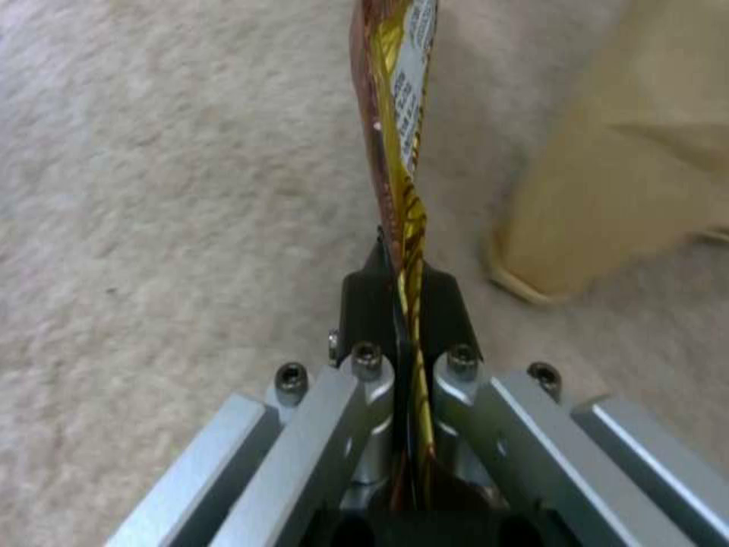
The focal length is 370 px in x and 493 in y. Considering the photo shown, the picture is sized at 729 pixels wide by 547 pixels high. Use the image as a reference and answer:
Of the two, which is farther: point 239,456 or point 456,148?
point 456,148

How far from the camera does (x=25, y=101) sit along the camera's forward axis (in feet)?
0.491

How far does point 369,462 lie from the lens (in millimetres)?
91

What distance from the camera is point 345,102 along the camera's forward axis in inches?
7.23

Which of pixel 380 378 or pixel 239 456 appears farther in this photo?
pixel 380 378

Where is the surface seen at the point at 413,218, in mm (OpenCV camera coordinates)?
(14, -13, 115)

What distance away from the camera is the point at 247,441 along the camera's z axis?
7.1 centimetres

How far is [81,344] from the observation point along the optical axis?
0.124m

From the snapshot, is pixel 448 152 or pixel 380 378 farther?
pixel 448 152

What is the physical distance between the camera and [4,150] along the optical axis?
141 mm

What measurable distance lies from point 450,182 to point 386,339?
9.8 centimetres

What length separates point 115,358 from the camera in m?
0.124

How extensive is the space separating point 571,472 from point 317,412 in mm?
46

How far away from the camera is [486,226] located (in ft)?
0.566

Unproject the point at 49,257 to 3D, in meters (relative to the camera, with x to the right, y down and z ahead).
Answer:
(-0.114, -0.004, 0.130)

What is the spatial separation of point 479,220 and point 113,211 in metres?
0.154

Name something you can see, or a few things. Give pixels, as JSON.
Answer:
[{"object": "yellow-and-brown snack wrapper", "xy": [398, 130]}, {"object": "brown paper bag", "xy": [631, 174]}]

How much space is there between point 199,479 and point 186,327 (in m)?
0.078
